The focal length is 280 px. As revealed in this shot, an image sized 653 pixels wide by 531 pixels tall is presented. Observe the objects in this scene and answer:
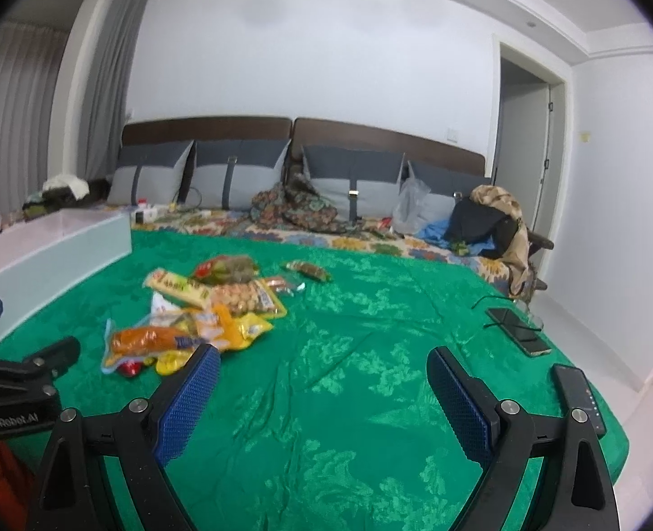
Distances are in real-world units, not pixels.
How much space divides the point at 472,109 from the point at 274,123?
134.8cm

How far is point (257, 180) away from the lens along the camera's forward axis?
1.423 meters

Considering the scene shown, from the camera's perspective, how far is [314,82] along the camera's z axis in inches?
58.42

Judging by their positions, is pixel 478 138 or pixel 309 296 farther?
pixel 478 138

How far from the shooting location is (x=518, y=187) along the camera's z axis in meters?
2.166

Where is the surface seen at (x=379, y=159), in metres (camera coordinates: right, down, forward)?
(0.305, -0.603, 1.493)

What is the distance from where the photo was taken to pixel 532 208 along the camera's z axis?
2007 millimetres

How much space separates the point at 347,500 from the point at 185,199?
1.675m

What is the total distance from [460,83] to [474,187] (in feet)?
2.593

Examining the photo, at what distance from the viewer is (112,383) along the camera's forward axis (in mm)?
222

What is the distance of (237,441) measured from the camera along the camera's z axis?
8.06 inches

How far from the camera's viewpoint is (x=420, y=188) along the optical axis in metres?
1.352

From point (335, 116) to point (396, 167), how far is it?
1.647 ft

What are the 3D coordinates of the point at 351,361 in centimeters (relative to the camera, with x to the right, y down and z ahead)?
(3.3, 12.2, 34.0)

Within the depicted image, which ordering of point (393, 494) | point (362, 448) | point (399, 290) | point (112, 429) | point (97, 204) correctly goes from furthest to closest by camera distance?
point (97, 204)
point (399, 290)
point (362, 448)
point (393, 494)
point (112, 429)

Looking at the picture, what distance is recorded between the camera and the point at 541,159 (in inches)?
72.16

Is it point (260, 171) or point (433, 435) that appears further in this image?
point (260, 171)

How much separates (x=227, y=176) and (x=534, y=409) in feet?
5.129

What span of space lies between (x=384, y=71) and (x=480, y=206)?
3.436 feet

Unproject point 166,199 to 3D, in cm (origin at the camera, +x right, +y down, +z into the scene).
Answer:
(-94.8, -39.5, 141.9)

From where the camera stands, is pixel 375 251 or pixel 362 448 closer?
pixel 362 448

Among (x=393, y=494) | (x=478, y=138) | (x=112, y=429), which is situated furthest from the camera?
(x=478, y=138)

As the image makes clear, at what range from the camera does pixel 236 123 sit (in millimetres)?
1510
